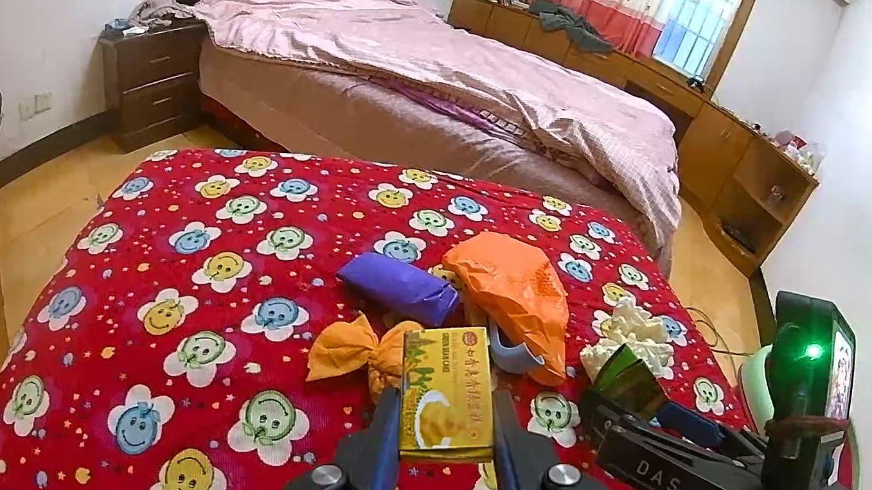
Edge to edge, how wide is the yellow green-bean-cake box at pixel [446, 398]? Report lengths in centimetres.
2.6 cm or so.

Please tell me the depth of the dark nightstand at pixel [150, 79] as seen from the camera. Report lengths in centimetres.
105.6 cm, roughly.

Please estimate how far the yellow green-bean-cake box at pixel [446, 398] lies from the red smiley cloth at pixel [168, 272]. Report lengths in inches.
Approximately 8.6 in.

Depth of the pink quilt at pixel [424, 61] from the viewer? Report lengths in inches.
Close to 39.1 in.

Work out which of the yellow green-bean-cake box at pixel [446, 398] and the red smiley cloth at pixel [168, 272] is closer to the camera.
The yellow green-bean-cake box, I think.

